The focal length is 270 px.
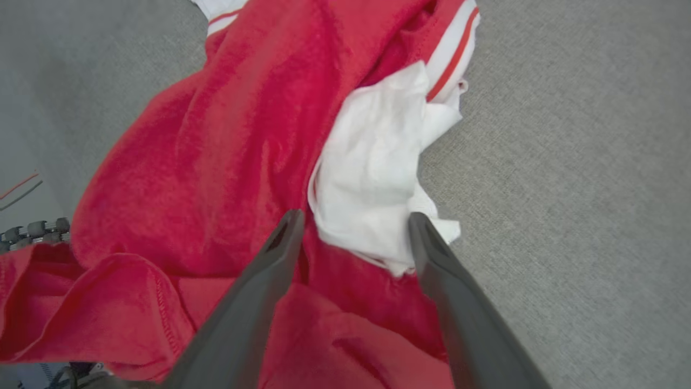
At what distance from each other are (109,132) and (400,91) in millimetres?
207

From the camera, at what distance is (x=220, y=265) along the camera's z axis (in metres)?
0.134

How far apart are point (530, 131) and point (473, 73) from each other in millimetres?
48

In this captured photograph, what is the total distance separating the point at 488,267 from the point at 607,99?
124 millimetres

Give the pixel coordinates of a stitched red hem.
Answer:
[161, 307]

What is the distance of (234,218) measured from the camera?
12.4 cm

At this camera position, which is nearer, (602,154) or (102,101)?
(602,154)

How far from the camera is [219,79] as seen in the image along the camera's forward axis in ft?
0.426

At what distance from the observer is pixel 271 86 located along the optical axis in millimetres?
115

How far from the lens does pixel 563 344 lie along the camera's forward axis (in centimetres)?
13.2

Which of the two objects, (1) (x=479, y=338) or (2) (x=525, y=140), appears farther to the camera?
(2) (x=525, y=140)

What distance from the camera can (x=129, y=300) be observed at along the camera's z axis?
0.130 meters

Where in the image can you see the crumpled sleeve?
(373, 183)

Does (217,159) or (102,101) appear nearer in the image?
(217,159)

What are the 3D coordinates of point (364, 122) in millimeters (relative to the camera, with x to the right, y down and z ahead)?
(8, -26, 98)

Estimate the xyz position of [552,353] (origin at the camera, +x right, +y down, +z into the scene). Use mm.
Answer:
(108, 83, 132)

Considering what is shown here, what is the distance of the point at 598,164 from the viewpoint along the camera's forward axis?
0.471 feet

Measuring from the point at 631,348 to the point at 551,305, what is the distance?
48 mm

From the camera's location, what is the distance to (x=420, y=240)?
0.089 metres
